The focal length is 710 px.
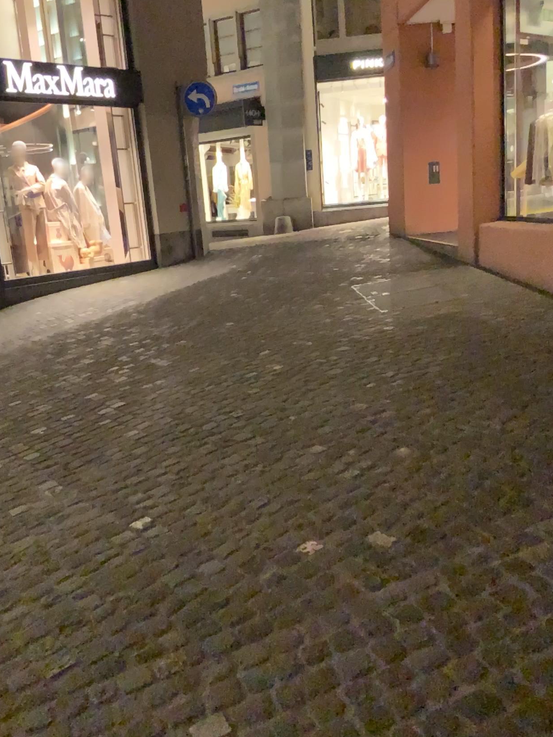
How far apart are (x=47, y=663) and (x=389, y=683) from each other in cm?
105

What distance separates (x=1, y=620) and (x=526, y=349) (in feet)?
11.0

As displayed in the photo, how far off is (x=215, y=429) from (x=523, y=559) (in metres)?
2.03

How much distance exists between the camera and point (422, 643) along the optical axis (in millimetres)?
2035

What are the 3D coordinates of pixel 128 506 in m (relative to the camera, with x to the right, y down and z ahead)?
(-0.67, 0.62, 3.21)

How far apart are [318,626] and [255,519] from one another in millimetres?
780

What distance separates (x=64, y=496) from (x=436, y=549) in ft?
6.01

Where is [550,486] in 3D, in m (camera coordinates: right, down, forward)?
(1.05, 0.45, 2.76)

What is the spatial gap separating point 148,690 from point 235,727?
32cm

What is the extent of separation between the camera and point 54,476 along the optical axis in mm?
3681

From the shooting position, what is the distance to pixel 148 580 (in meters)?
2.59

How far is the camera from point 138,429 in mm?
4187

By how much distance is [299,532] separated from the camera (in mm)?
2758

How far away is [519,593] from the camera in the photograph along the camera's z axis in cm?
217

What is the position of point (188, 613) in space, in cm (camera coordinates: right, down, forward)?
(-29, 81, 236)

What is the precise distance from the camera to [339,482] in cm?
311

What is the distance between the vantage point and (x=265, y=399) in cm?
432

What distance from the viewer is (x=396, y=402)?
3905 millimetres
